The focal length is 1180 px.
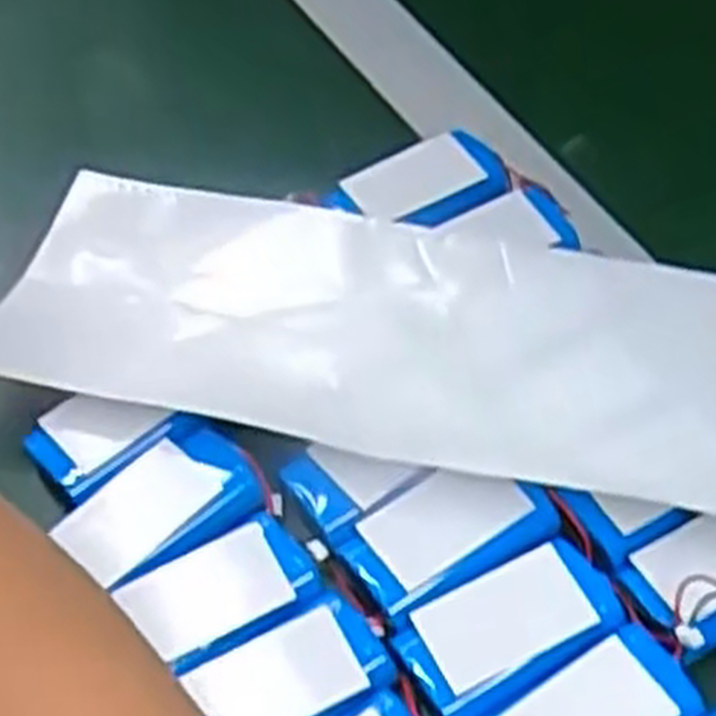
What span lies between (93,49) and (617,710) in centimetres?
71.0

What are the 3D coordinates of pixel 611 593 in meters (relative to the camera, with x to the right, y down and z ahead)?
(0.080, 0.074, 0.358)

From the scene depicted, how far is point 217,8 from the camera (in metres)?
0.74

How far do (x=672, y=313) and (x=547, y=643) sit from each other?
127 mm

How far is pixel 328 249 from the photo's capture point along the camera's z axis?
0.44 metres

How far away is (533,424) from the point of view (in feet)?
1.29

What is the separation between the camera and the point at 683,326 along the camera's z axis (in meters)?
0.40

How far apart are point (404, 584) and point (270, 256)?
0.459 ft

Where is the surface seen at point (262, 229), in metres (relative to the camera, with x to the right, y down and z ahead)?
(-0.035, -0.047, 0.457)

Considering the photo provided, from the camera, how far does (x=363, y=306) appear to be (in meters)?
0.42

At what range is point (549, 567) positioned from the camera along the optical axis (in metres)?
0.36

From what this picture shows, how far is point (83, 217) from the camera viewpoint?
468 millimetres

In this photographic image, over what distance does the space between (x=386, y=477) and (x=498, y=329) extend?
2.85 inches

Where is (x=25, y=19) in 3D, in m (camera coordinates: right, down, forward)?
(-0.238, -0.241, 0.904)

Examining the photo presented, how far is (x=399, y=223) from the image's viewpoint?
0.44 metres

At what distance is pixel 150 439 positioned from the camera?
0.40 meters

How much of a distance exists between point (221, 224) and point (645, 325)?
6.59 inches
